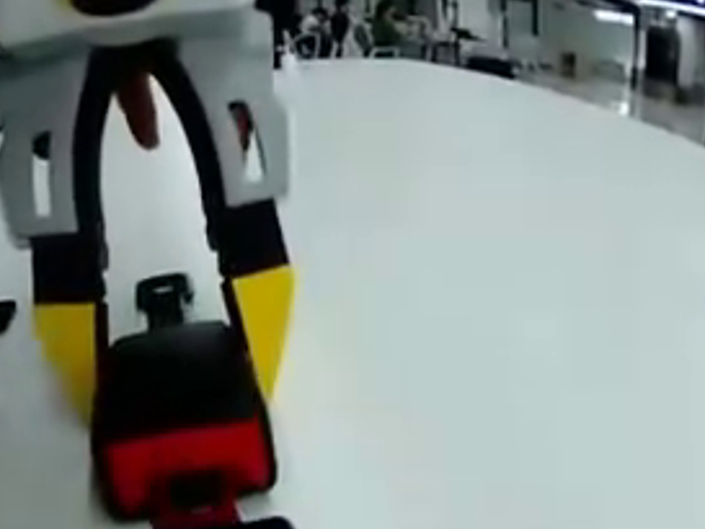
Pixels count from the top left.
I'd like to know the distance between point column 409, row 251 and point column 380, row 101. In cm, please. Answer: 56.1
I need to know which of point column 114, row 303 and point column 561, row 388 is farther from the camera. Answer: point column 114, row 303
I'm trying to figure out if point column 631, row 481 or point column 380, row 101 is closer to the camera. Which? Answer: point column 631, row 481
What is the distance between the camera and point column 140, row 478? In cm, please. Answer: 12.8
